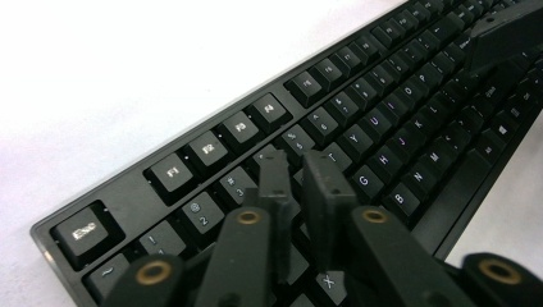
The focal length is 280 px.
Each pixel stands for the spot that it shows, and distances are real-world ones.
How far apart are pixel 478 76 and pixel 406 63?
0.059m

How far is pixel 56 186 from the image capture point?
0.411 ft

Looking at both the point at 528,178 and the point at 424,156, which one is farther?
the point at 528,178

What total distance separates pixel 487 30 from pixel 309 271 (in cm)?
13.8

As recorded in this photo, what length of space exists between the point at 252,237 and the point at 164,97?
0.121 metres

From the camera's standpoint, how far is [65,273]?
99 millimetres

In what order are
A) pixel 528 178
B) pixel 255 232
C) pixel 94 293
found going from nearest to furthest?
pixel 255 232 → pixel 94 293 → pixel 528 178

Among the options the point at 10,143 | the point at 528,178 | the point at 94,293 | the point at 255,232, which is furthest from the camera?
the point at 528,178

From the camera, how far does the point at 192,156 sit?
124 millimetres

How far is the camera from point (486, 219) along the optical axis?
17.0cm

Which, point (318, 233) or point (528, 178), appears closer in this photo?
point (318, 233)

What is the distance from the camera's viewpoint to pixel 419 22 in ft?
0.665

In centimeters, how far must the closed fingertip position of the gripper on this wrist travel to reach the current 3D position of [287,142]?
2.6

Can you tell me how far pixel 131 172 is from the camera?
4.59 inches

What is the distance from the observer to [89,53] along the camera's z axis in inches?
6.22

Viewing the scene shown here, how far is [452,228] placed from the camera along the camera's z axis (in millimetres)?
145

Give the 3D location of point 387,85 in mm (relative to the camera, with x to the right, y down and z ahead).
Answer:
(71, -42, 169)

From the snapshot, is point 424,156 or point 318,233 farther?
point 424,156

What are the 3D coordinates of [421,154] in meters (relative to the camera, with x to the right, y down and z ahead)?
(0.086, 0.000, 0.159)

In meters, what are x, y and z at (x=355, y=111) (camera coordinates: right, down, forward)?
(0.047, -0.023, 0.154)

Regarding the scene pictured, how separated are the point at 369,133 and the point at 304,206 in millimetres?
75

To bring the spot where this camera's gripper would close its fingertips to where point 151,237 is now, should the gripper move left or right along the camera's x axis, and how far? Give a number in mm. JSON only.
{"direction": "left", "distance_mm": 56}

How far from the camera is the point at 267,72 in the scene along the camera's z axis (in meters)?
0.181

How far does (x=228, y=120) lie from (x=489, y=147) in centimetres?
16.0

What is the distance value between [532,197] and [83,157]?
0.272 meters

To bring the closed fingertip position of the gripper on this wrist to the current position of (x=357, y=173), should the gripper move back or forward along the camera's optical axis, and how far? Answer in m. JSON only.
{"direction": "forward", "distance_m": 0.025}

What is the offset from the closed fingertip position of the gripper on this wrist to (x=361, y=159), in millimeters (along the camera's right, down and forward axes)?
(38, -5, 33)
